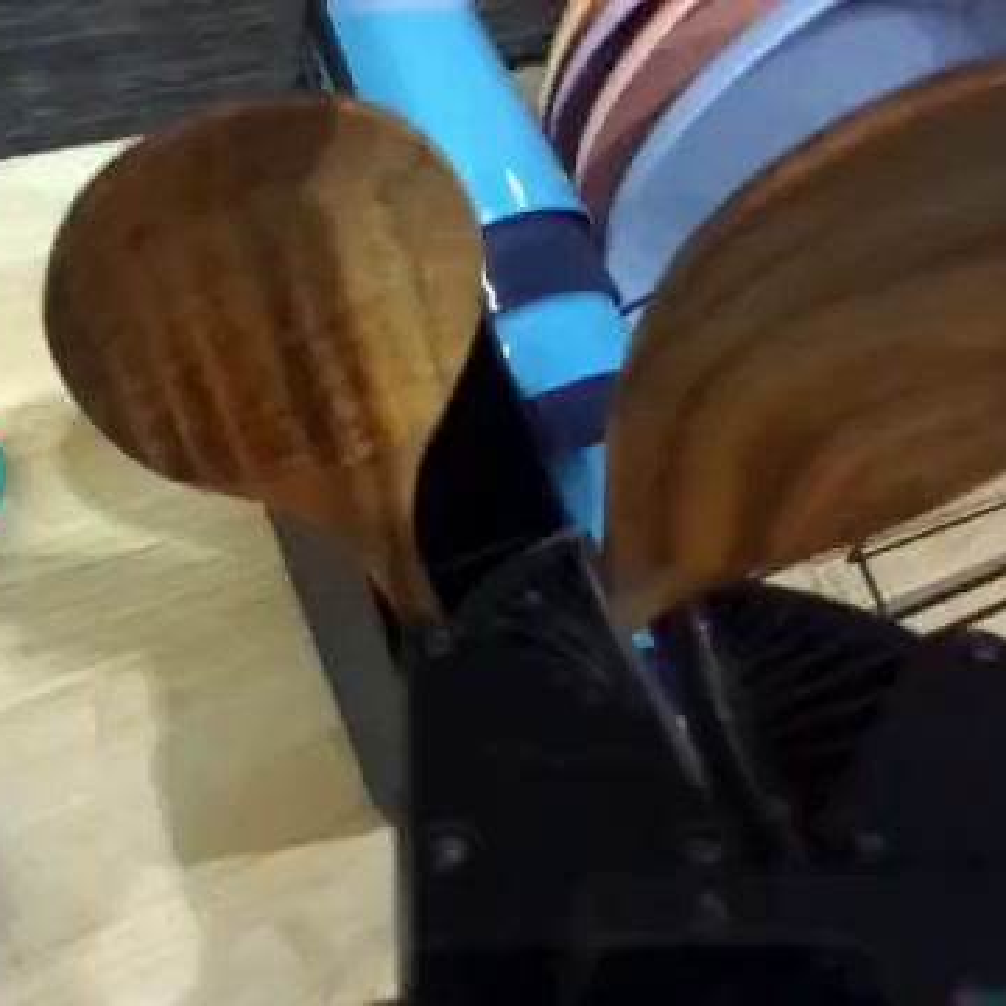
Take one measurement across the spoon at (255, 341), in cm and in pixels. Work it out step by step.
Real size ≈ 7.0 cm
Edges: (44, 312), (459, 370)
Size in the image = √((459 − 44)² + (370 − 312)²) = 419 px
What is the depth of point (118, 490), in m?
0.344
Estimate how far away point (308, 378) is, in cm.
17.0
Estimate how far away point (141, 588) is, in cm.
33.7
